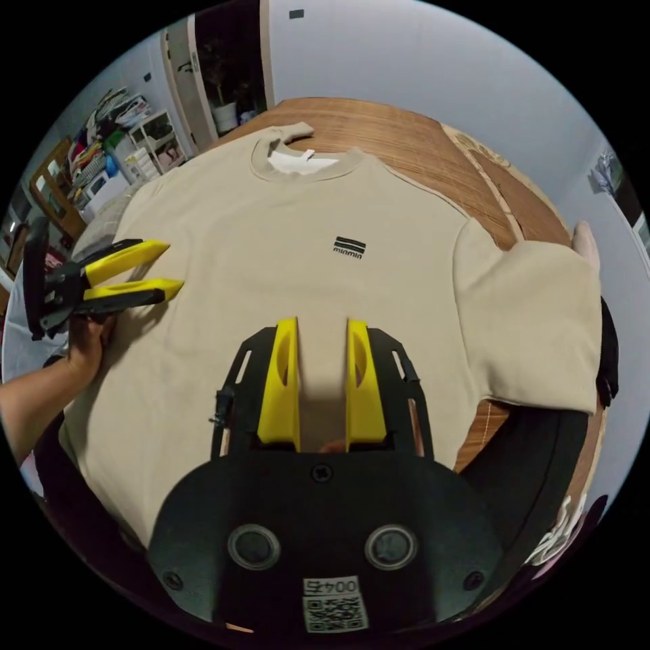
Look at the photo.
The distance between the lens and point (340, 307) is 7.4 inches.
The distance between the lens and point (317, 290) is 7.6 inches.
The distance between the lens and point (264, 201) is 9.4 inches.
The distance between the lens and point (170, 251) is 8.4 inches.
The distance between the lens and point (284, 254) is 8.2 inches.
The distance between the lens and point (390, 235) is 8.6 inches.
